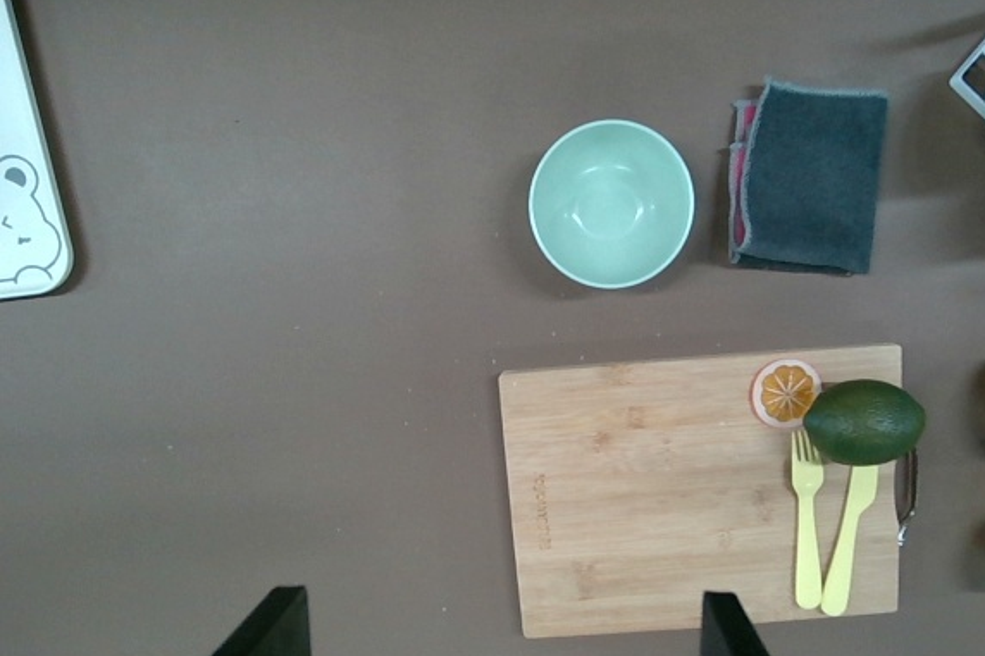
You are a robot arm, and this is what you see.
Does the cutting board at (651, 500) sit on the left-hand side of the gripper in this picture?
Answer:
nope
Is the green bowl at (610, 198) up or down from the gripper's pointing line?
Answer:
up
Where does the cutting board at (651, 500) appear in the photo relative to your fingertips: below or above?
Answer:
above
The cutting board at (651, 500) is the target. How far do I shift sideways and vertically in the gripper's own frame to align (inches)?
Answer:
right by 3.8 in and down by 4.0 in
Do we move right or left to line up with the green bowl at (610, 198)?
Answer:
right
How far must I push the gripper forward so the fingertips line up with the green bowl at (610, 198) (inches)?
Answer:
14.9 in
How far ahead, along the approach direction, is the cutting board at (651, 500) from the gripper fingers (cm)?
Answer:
39.0 cm
